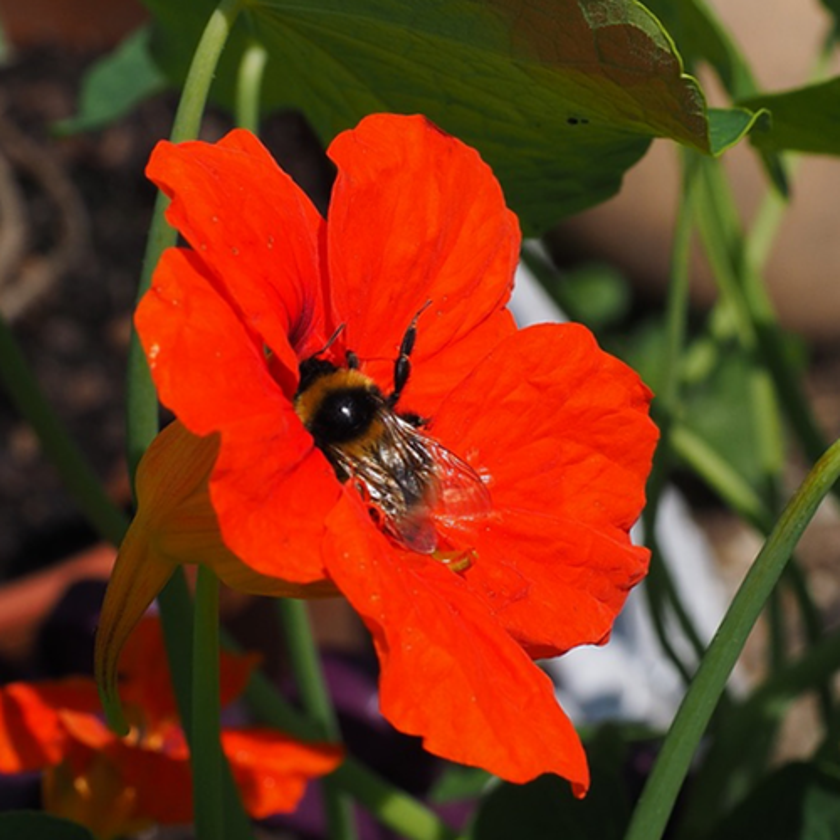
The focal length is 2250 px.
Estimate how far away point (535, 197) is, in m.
0.196
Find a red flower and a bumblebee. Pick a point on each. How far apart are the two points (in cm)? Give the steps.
Red flower: pixel (378, 388), depth ≈ 17.4 cm
Bumblebee: pixel (387, 449), depth ≈ 17.3 cm
Offset in the image plane ≈ 0.5 cm
Depth offset = 17.4 - 17.3 = 0.1 cm
Distance = √(offset in the image plane² + depth offset²) = √(0.5² + 0.1²) = 0.5 cm
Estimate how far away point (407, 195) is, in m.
0.166
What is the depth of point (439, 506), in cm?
16.8
